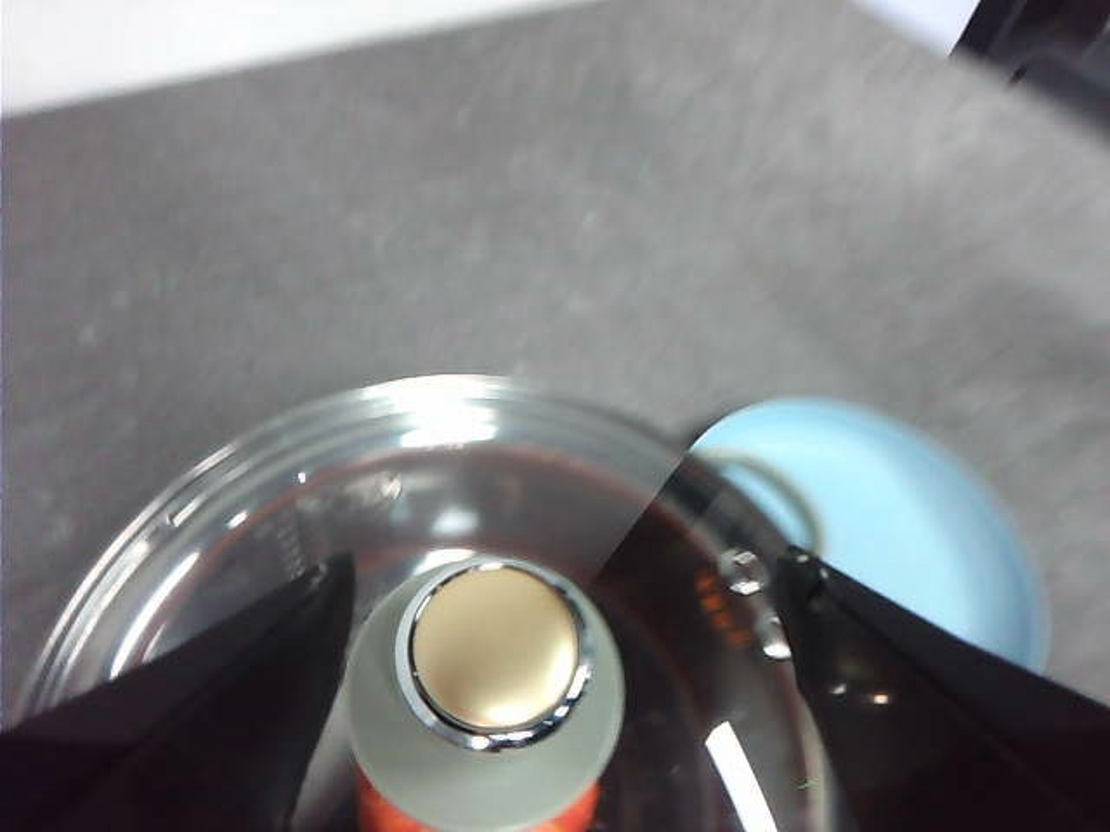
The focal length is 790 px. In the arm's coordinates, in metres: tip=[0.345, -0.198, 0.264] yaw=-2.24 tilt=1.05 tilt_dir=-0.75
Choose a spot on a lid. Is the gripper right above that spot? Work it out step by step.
Lid: at (418, 475)
Where the gripper would land: (534, 701)
Offset right in the picture ≈ -0.039 m
Offset up in the picture ≈ 0.109 m
Picture right, in the arm's axes = (cos(yaw), sin(yaw)) = (cos(-2.24), sin(-2.24)) = (-0.620, -0.784)
Picture up, in the arm's axes = (-sin(yaw), cos(yaw)) = (0.784, -0.620)
Move = offset right × picture right + offset up × picture up = -0.039 × (-0.620, -0.784) + 0.109 × (0.784, -0.620) = (0.110, -0.037) m
Target = tip + move = (0.345, -0.198) + (0.110, -0.037) = (0.455, -0.235) m
Distance to move = √(0.110² + (-0.037)²) = 0.116 m
Lined up (within 0.02 m)? 0.116 ≥ 0.02, so no
